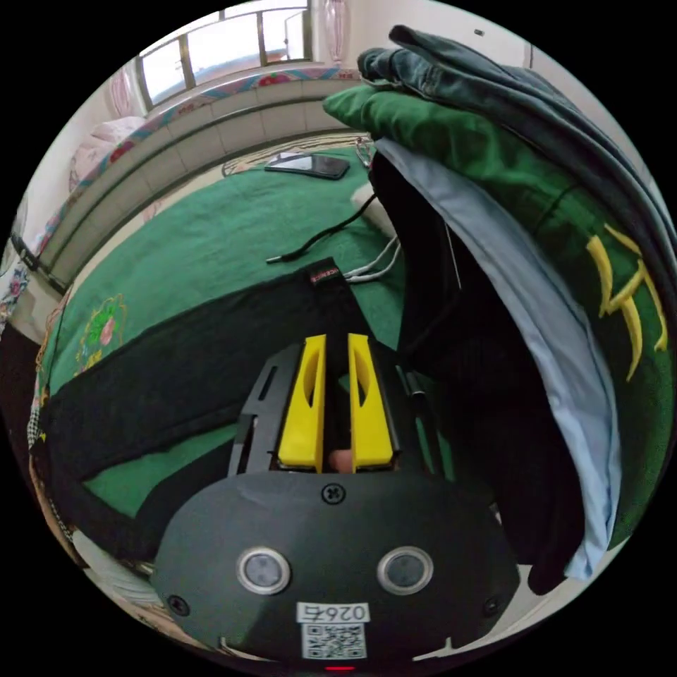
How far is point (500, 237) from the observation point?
79 mm

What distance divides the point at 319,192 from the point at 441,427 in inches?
16.54

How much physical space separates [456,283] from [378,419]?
105 millimetres

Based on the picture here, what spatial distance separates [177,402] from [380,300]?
265 millimetres

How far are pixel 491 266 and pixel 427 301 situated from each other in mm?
59

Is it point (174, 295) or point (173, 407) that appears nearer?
point (173, 407)

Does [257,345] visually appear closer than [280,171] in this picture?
Yes

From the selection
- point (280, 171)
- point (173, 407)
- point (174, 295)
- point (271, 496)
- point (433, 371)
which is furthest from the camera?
point (280, 171)

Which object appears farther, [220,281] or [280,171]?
[280,171]

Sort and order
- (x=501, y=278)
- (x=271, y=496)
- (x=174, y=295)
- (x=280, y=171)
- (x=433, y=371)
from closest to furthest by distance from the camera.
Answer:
(x=271, y=496) < (x=501, y=278) < (x=433, y=371) < (x=174, y=295) < (x=280, y=171)

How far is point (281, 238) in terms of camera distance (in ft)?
0.870

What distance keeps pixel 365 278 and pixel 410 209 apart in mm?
105

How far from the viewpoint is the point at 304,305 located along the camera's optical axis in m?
0.219

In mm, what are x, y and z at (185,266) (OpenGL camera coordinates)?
(-251, 125, -251)

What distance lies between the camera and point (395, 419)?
0.071 meters

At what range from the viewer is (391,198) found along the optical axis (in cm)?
15.1

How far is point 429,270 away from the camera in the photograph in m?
0.142

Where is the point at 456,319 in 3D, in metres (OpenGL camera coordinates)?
(0.076, 0.015, -0.116)

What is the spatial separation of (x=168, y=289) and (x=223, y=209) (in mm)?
193

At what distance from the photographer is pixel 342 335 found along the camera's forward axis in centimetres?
20.7

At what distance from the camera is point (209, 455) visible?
0.515ft

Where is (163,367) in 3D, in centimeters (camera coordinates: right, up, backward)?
(-21.8, -2.9, -18.7)

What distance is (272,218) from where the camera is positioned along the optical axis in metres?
0.283
